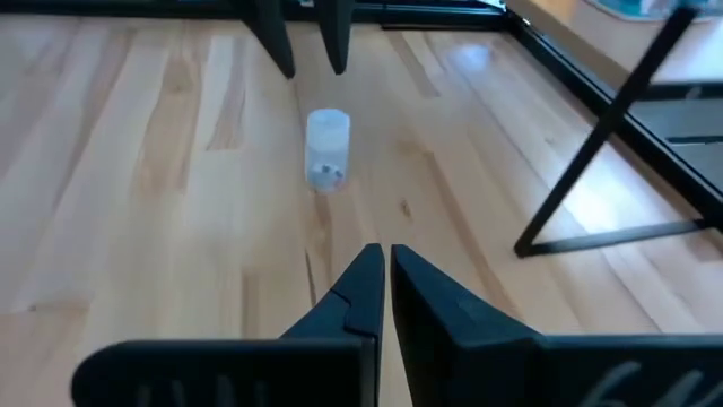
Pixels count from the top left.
(1) Estimate the camera's range to pixel [160, 75]. Use inches.
Solution: 15.6
(2) Looking at this photo, is pixel [461, 302] farther from the camera than pixel [508, 72]?
Solution: Nope
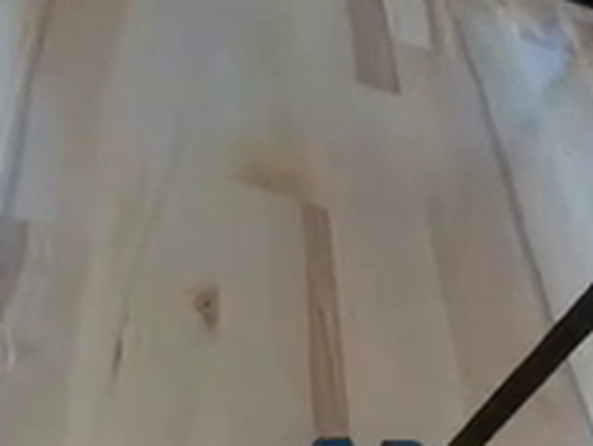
(3) Estimate the camera's range to pixel [588, 257]. Use inches.
Solution: 16.8
(4) Looking at this photo, is pixel [480, 46] farther from the camera than pixel [275, 103]?
Solution: Yep
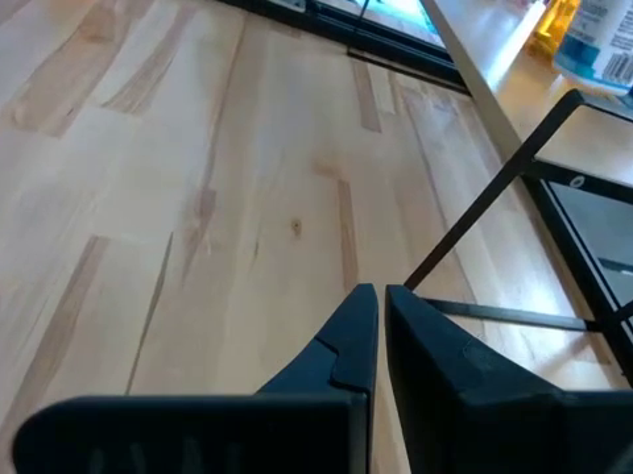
(5) Estimate the camera's range to pixel [74, 184]. Use inches.
Solution: 11.4
(6) Looking at this photo, is pixel [334, 163] farther from the camera than pixel [293, 260]?
Solution: Yep
